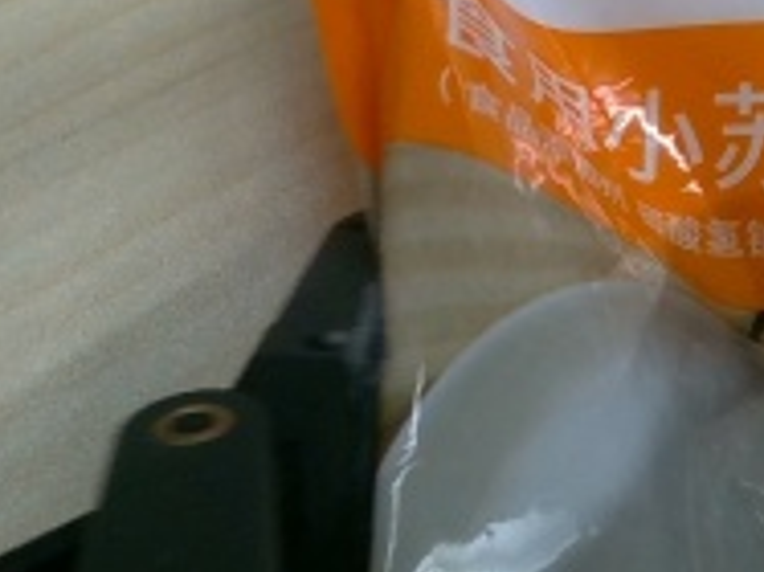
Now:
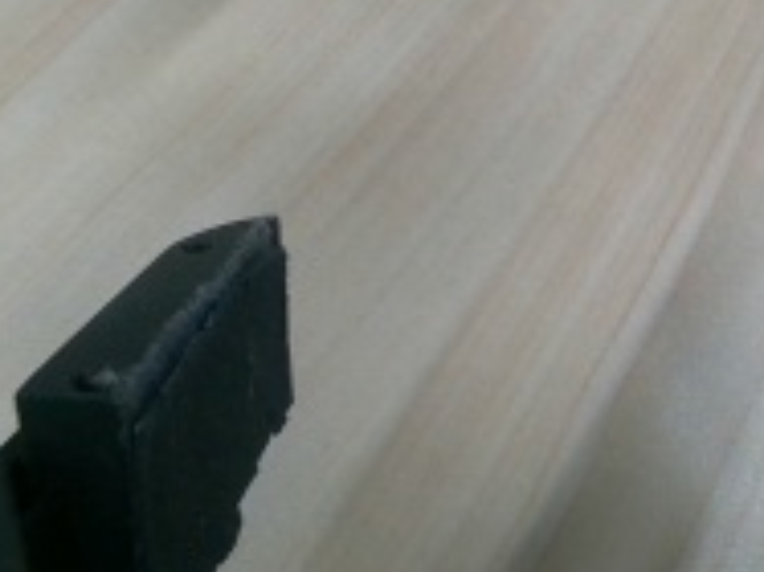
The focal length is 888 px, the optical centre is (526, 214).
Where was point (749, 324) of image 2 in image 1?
out of view
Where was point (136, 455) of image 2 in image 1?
on the gripper
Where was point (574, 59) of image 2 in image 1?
out of view
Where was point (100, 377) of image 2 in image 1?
on the gripper
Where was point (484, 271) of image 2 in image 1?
out of view
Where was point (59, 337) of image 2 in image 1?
out of view
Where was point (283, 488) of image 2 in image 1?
out of view
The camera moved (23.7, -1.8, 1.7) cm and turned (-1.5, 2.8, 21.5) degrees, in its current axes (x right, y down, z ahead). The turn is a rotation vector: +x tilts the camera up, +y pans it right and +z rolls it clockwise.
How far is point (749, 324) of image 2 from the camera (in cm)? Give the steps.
Same point in image 1: out of view, so can't triangulate
Depth by eye ≈ 14.7 cm
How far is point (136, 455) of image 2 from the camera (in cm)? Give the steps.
Same point in image 1: it moves with the camera, so can't triangulate
Depth by eye ≈ 6.3 cm
